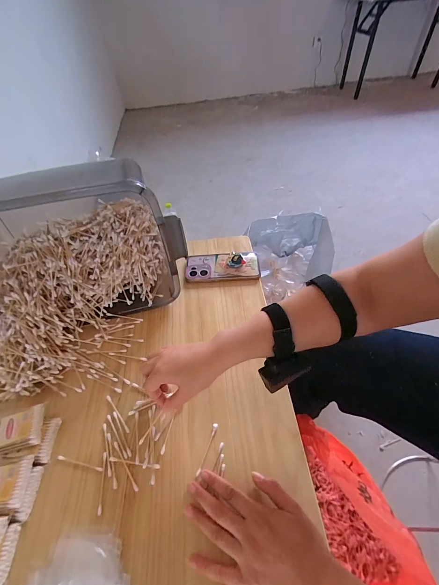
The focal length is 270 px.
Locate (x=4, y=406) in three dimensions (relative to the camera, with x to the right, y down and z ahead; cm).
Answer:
(-35.2, 18.7, 44.9)

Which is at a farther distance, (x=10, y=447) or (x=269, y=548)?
(x=10, y=447)

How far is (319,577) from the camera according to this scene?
27.5 cm

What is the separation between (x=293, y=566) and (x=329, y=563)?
37 mm

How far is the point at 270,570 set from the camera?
11.39 inches

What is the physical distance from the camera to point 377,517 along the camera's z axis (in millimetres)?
559

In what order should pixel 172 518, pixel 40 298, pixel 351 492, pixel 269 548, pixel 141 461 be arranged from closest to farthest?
pixel 269 548
pixel 172 518
pixel 141 461
pixel 40 298
pixel 351 492

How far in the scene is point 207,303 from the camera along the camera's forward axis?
559 mm

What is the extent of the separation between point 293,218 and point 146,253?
84.4cm

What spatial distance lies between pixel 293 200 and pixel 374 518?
161.1 cm

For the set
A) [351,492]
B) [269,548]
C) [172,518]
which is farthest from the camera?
[351,492]

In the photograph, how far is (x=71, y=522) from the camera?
0.340 metres

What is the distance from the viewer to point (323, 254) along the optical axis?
115.9 centimetres

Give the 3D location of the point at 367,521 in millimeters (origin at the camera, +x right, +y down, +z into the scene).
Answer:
(299, 462, 554)

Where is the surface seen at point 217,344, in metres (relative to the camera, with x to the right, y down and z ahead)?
(-0.003, 0.069, 0.360)

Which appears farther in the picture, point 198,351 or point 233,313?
point 233,313

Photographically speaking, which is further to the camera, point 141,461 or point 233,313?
point 233,313

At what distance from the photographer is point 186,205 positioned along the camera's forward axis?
1.672 meters

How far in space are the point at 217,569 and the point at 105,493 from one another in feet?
0.543

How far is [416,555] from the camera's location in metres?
0.503

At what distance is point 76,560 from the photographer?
314mm

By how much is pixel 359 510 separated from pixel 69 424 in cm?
59.6

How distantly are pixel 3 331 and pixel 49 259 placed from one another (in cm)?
14.7
